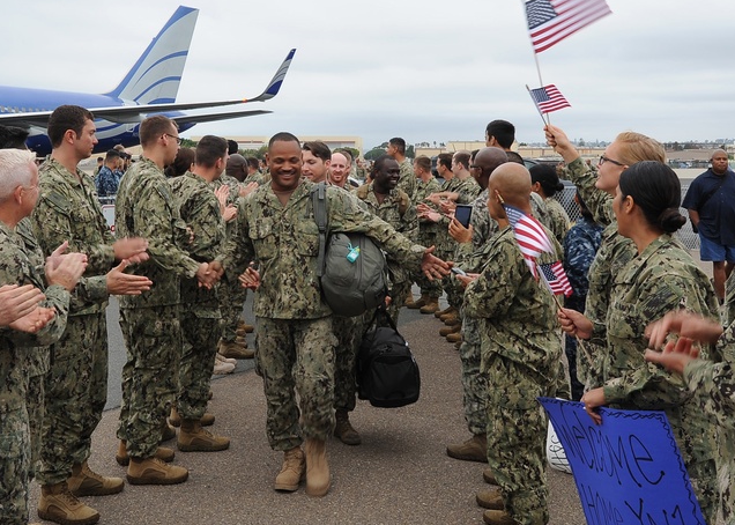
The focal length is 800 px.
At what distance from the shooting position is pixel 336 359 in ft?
19.8

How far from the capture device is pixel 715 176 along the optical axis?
11.1 meters

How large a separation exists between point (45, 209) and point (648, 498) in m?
3.67

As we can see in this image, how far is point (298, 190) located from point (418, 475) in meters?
2.13

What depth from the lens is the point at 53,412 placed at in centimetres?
472

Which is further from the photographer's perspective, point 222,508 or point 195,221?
point 195,221

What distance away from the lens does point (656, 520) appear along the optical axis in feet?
9.38

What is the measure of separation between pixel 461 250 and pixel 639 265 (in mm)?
2958

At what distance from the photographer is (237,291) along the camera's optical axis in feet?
27.4

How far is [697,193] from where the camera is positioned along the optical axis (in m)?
11.0

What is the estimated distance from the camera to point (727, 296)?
7.46ft

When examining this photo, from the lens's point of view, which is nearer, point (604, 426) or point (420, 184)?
point (604, 426)

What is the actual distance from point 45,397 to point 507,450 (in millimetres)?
2674

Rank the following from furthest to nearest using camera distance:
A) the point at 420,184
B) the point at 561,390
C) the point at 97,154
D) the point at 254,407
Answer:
the point at 97,154 → the point at 420,184 → the point at 254,407 → the point at 561,390

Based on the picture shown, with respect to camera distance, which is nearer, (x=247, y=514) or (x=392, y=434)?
(x=247, y=514)

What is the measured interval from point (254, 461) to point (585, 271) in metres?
2.84

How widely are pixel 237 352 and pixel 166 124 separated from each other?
3.85m

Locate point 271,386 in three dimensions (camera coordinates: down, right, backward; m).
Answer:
(0.82, -0.64, -5.27)

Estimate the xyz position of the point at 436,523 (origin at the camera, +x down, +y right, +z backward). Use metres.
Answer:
(1.55, 0.41, -4.76)

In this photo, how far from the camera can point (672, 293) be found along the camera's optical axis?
304cm

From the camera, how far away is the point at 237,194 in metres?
8.58

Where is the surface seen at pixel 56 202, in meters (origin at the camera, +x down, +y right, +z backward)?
(-0.36, -1.88, -4.75)

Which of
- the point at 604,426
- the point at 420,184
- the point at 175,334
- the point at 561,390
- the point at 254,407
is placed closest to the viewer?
the point at 604,426
